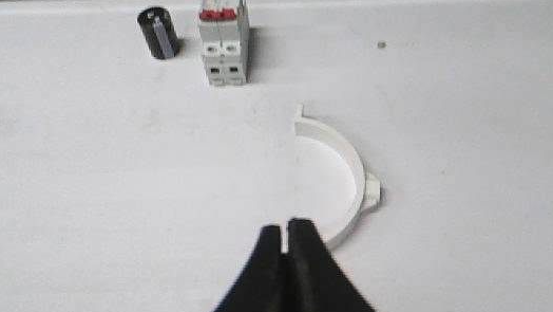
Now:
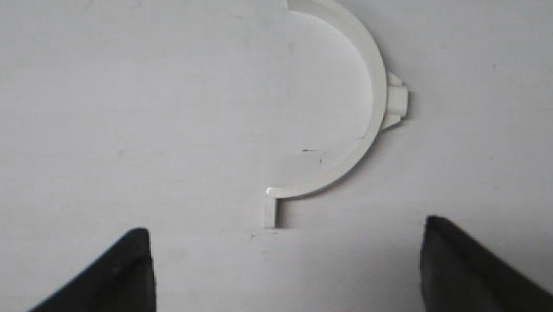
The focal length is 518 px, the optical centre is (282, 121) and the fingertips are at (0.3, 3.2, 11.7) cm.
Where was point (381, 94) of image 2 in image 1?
[361, 187]
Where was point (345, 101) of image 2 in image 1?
[336, 194]
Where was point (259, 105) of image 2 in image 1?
[272, 196]
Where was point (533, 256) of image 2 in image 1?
[482, 303]
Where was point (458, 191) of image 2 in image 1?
[422, 257]
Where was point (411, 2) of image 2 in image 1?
[382, 131]
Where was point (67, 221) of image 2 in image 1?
[123, 278]
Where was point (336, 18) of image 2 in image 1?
[329, 138]
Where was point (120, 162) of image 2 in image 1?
[169, 235]
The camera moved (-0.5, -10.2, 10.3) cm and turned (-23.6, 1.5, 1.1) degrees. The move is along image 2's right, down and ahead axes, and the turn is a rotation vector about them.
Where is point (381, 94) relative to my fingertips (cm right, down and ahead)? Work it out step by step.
In image 1: (361, 187)
Lens distortion: small
Without the rotation = (361, 187) rotated by (23.6, -1.5, -1.1) degrees = (349, -32)
Shift in y = -32 - 94 = -126 px
Pixels from centre = -32 - 121 = -153 px
Depth = (focal length * move down - pixels from centre * move ahead) / shift = (518 * (-10.2) - (-153) * 10.3) / (-126) = (-5283.6 - (-1575.9)) / (-126) = -3707.7 / (-126) = 29.4 cm
Right of the camera = (x - centre x) * depth / focal length = (381 - 282) * 29.4 / 518 = 5.6 cm
Down from the camera = (y - centre y) * depth / focal length = (94 - 121) * 29.4 / 518 = -1.5 cm
Offset = (right, down, depth) - fingertips = (5.6, -1.5, 29.4) - (0.3, 3.2, 11.7) = (5.3, -4.7, 17.7) cm
Would closing now pinch that exact spot? no
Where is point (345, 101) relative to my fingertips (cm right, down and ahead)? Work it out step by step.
In image 1: (336, 194)
Lens distortion: small
Without the rotation = (336, 194) rotated by (23.6, -1.5, -1.1) degrees = (323, -24)
Shift in y = -24 - 101 = -125 px
Pixels from centre = -24 - 121 = -145 px
Depth = (focal length * move down - pixels from centre * move ahead) / shift = (518 * (-10.2) - (-145) * 10.3) / (-125) = (-5283.6 - (-1493.5)) / (-125) = -3790.1 / (-125) = 30.3 cm
Right of the camera = (x - centre x) * depth / focal length = (345 - 282) * 30.3 / 518 = 3.7 cm
Down from the camera = (y - centre y) * depth / focal length = (101 - 121) * 30.3 / 518 = -1.2 cm
Offset = (right, down, depth) - fingertips = (3.7, -1.2, 30.3) - (0.3, 3.2, 11.7) = (3.4, -4.4, 18.6) cm
Would closing now pinch that exact spot? no
